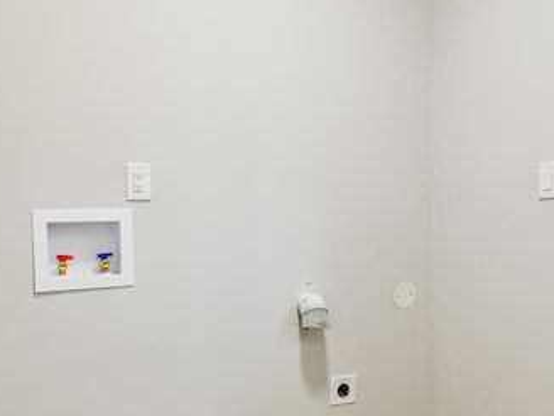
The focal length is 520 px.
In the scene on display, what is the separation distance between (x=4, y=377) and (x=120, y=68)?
102 centimetres

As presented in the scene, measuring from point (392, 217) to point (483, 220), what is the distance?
1.22ft

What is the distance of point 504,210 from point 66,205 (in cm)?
149

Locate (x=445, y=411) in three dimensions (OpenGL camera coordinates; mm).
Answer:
(716, -865, -2100)

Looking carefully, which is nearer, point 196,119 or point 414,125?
point 196,119

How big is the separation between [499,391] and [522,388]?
4.5 inches

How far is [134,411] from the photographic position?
1732 mm

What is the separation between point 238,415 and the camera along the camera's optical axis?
6.09ft

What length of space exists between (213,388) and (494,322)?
1062 millimetres

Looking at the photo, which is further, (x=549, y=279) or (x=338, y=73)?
(x=338, y=73)

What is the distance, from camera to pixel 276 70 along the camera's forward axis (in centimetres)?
195

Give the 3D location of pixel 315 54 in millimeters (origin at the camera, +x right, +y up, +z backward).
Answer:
(153, 581, -2014)

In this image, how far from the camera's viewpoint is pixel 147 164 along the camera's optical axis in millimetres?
1770

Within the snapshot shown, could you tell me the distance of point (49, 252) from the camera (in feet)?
5.47

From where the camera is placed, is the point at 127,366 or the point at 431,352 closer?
the point at 127,366

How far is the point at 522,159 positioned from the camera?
1768 mm

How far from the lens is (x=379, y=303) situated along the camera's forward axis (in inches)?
82.4

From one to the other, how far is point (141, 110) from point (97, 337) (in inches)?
29.4

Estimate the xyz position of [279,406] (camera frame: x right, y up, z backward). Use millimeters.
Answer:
(14, -746, -1915)

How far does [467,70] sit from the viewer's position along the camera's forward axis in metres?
2.03

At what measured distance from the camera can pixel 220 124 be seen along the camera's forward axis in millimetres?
1869
